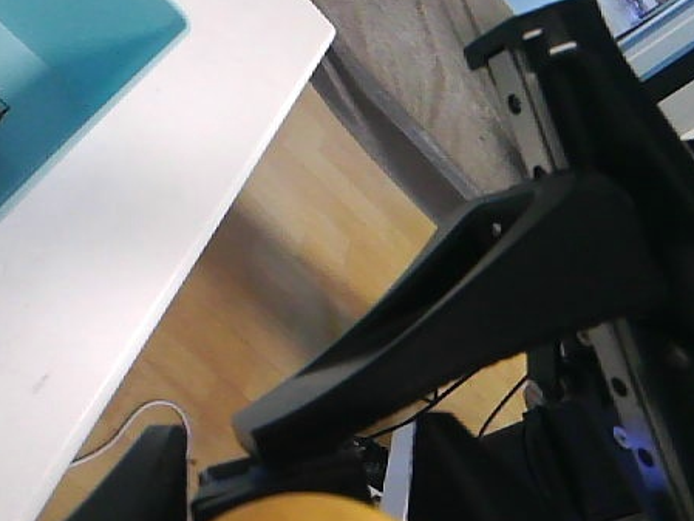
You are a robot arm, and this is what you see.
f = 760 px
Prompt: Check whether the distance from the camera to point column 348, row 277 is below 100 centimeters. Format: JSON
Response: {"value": false}

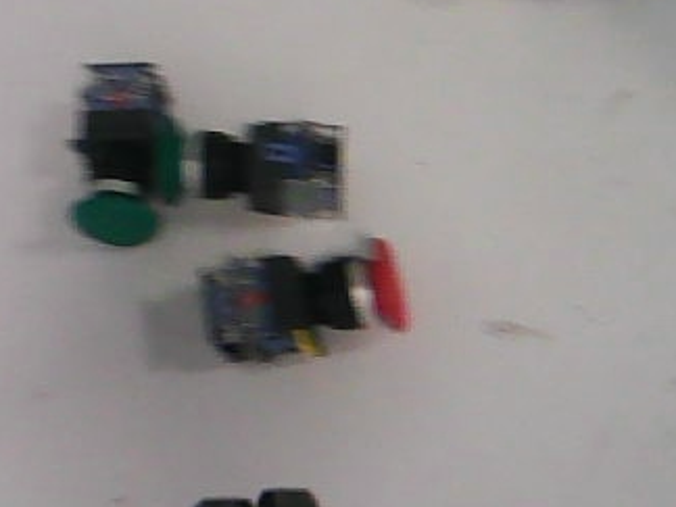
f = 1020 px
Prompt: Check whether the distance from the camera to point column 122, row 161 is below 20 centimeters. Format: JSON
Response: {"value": false}

